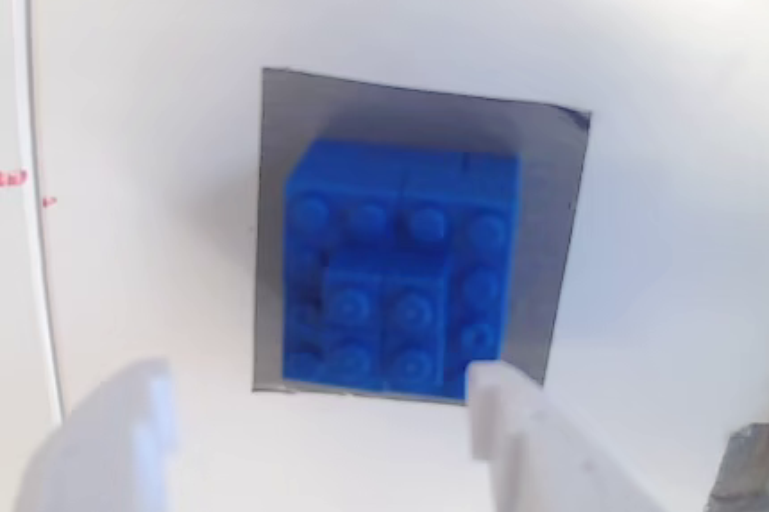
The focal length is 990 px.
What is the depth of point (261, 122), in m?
0.153
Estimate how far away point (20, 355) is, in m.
0.175
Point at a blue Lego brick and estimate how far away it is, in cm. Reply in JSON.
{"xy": [397, 233], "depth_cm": 13.5}
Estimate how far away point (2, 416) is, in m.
0.181
